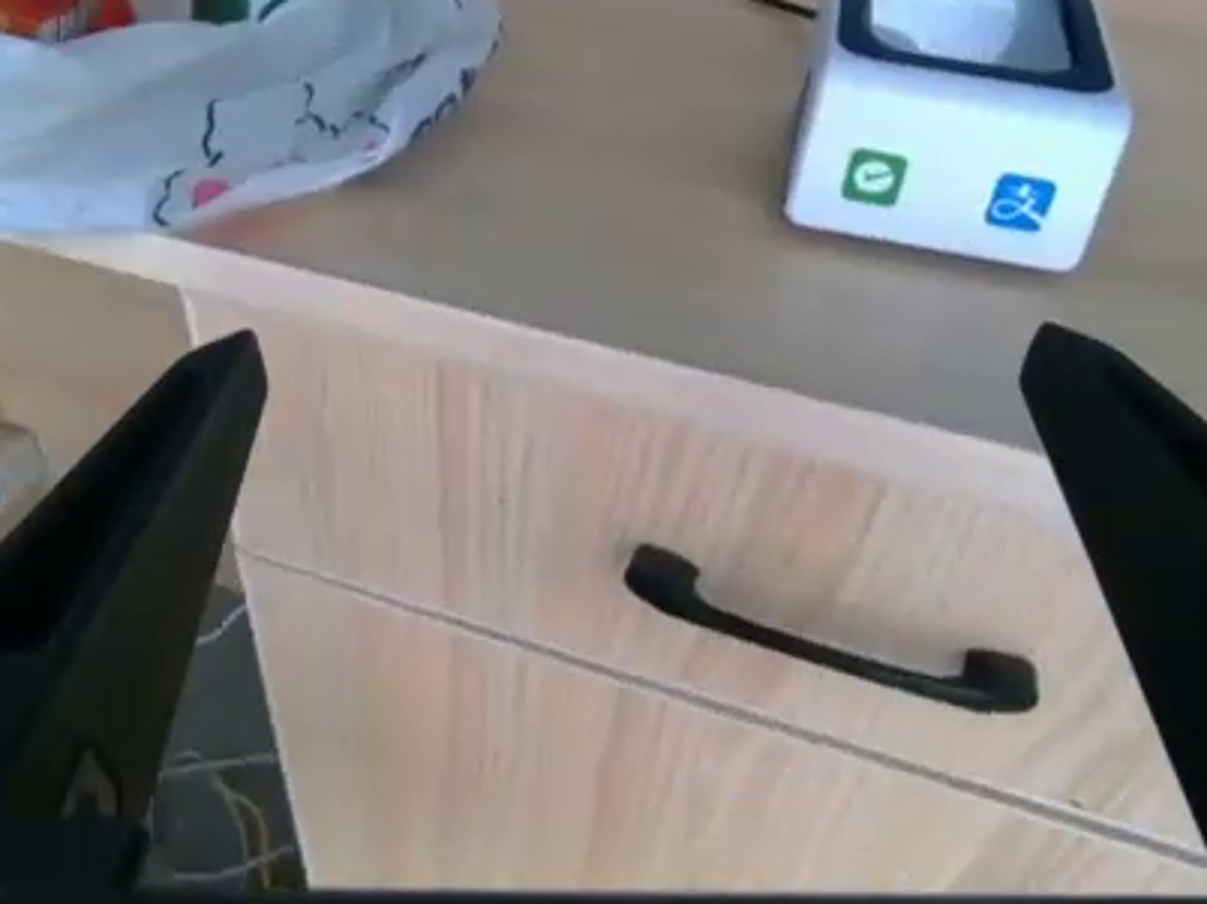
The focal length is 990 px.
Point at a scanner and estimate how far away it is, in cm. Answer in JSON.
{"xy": [962, 115], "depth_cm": 29.9}
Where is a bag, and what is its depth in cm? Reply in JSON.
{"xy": [73, 67], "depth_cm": 22.4}
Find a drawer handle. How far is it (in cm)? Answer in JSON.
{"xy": [827, 647], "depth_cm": 30.4}
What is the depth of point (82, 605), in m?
0.079
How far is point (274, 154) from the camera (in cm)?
27.5
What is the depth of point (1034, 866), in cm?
36.5
